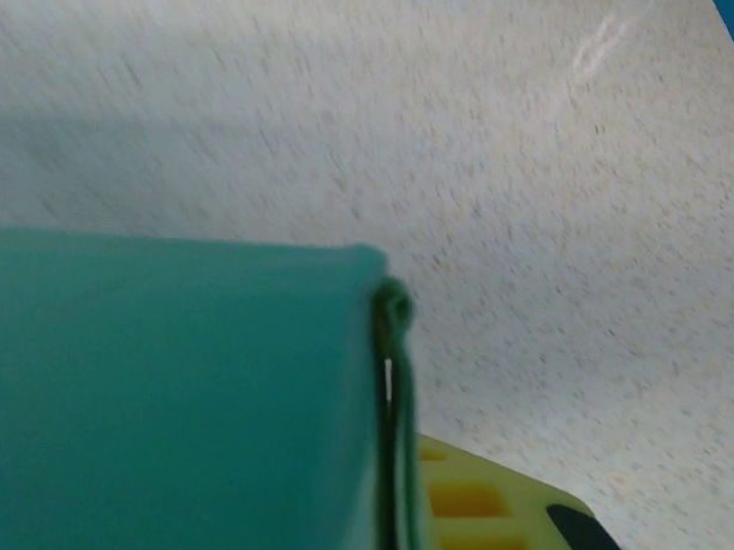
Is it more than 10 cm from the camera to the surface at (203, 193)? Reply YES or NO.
YES
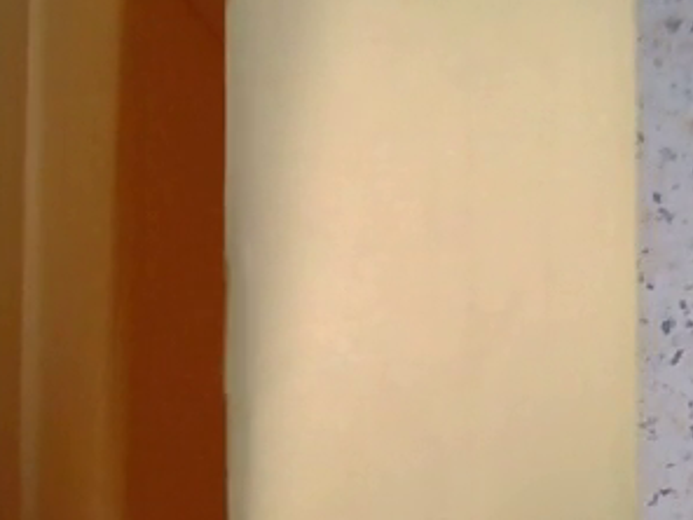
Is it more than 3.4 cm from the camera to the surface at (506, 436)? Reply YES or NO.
YES
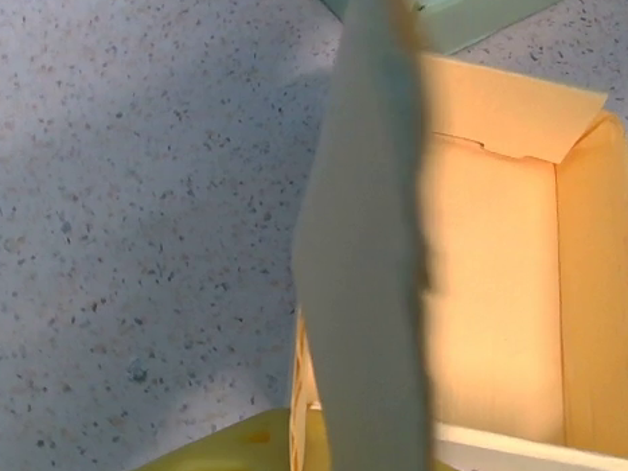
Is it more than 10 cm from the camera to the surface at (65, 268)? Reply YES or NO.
YES
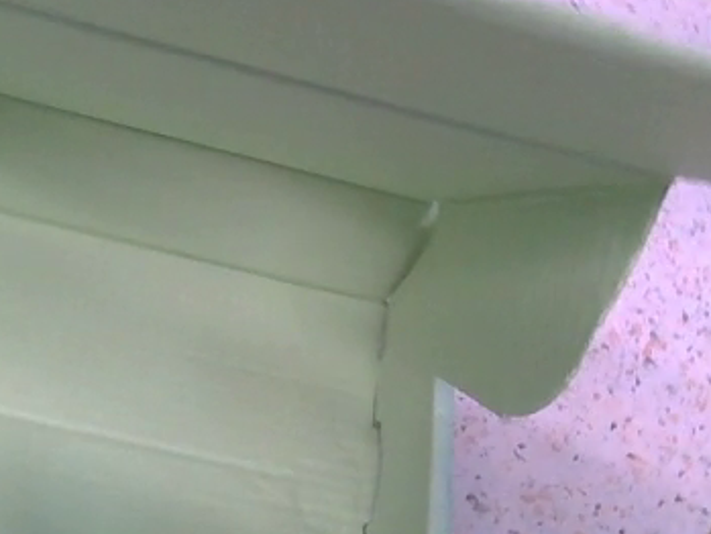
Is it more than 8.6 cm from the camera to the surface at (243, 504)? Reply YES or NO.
YES
